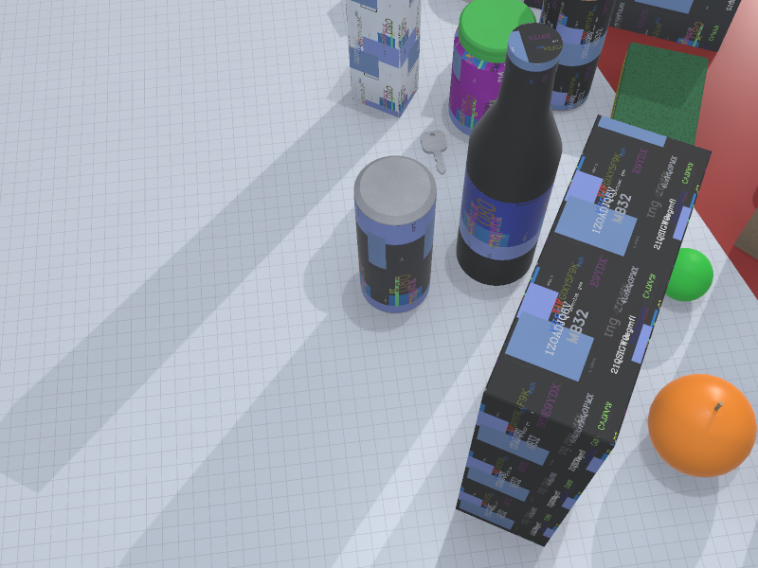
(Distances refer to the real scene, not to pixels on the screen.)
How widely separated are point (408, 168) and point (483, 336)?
0.513 ft

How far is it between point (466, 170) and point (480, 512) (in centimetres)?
22.6

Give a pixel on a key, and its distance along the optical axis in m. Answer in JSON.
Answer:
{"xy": [435, 147], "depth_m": 0.743}

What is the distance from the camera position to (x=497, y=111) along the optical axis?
0.54 metres

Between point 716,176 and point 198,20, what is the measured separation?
0.47 meters

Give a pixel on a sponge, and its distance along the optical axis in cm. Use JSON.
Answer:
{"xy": [660, 91], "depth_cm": 73.2}

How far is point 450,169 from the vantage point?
2.416ft

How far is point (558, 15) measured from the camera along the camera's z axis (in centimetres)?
67.0

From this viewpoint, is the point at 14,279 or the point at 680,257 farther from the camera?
the point at 14,279

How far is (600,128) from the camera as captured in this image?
48.4cm

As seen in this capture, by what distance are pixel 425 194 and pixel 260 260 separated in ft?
0.61

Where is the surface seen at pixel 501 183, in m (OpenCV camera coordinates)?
(0.078, -0.064, 0.567)

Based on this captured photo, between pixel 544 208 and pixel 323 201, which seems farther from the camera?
pixel 323 201

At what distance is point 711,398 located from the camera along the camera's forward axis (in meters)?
0.57

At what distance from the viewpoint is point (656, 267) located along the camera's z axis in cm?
44.3

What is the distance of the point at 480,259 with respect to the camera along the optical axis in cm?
65.8

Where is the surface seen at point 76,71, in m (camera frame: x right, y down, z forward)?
(-0.267, -0.188, 0.792)

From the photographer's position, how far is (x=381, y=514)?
1.985ft

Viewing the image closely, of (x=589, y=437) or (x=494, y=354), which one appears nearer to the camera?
(x=589, y=437)
